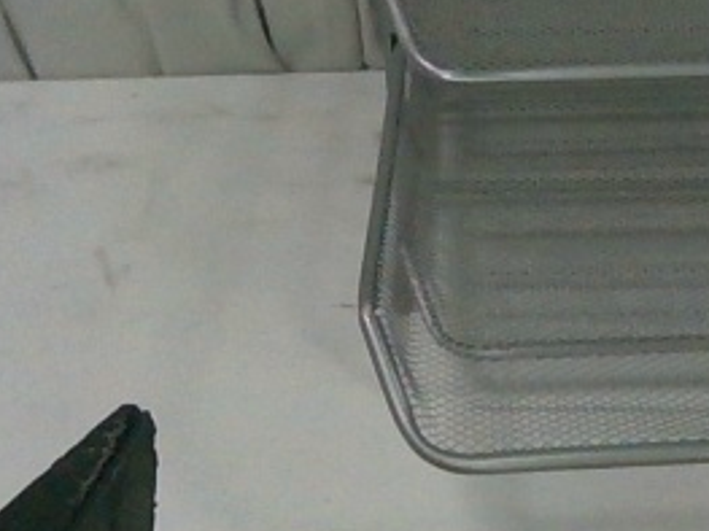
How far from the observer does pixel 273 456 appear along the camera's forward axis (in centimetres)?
46.5

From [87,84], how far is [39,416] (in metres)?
0.32

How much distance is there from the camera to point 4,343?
540 mm

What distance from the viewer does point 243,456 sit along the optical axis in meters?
0.47

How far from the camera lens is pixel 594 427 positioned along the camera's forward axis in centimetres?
31.2

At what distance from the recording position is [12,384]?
517 mm

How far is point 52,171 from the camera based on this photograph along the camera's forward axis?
2.173 feet

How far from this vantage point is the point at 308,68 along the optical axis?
2.388 ft

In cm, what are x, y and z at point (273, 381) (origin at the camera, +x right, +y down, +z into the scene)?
(-3.5, 5.2, 50.1)

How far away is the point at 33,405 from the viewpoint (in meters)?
0.50

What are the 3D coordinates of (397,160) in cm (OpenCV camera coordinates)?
(1.7, -4.1, 41.6)

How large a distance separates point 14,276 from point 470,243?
9.39 inches

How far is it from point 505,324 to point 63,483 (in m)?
0.43

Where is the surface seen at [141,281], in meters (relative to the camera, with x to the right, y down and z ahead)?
(-0.108, 0.007, 0.569)

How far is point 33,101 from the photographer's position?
2.402 ft
